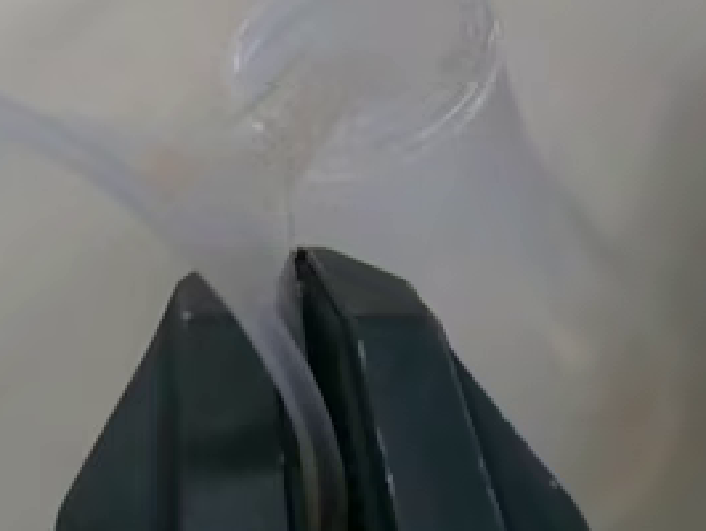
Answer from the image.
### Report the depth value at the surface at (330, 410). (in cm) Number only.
7.4

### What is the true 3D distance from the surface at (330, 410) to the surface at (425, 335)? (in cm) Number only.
0.9

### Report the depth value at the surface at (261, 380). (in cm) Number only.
7.1

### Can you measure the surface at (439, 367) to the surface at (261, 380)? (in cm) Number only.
1.2

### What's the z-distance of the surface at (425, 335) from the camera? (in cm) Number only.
7.6

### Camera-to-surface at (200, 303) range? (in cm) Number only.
7.7

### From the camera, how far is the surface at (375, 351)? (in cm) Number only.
7.4

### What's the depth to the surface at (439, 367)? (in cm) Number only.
7.4

